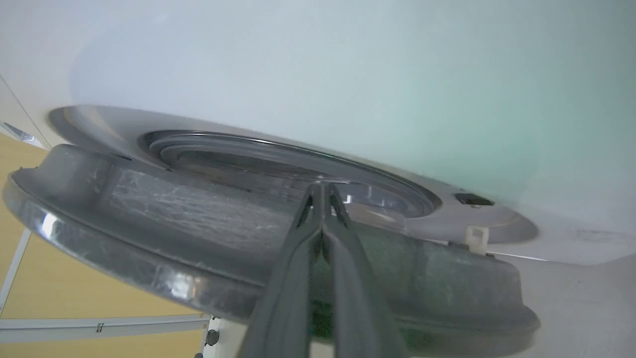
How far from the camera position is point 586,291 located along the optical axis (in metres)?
0.424
